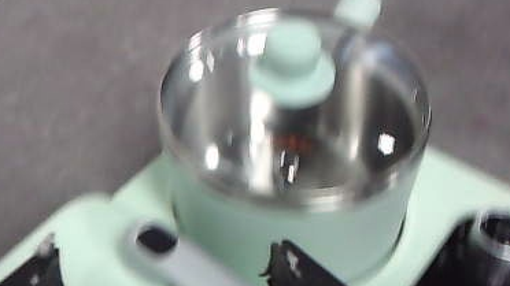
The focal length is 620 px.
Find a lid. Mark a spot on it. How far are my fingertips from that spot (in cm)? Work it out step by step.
Where the fingertips would meet: at (172, 263), depth ≈ 12.3 cm
Lid: at (289, 107), depth ≈ 35.6 cm
Ahead = object depth − fingertip depth = 35.6 − 12.3 = 23.3 cm
Right of the fingertips ≈ 6.9 cm
Down from the fingertips ≈ -3.3 cm
Straight-line distance = √(ahead² + right² + down²) = √(23.3² + 6.9² + (-3.3)²) = 24.5 cm
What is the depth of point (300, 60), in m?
0.341
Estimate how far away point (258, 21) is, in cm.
40.7
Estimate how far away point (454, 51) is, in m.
0.607
